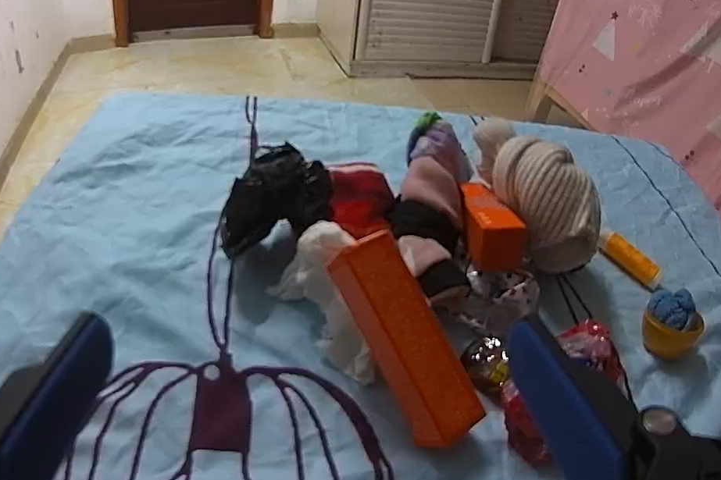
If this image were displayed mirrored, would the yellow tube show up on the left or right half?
Left
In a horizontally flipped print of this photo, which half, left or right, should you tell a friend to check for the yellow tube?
Left
